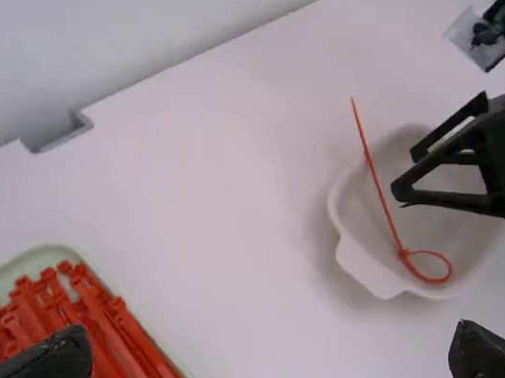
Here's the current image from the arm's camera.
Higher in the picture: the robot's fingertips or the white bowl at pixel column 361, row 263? The white bowl at pixel column 361, row 263
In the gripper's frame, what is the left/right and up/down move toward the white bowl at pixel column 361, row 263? Right: 2.8 inches / down: 3.7 inches
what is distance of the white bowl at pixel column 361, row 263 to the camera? About 11.5 inches
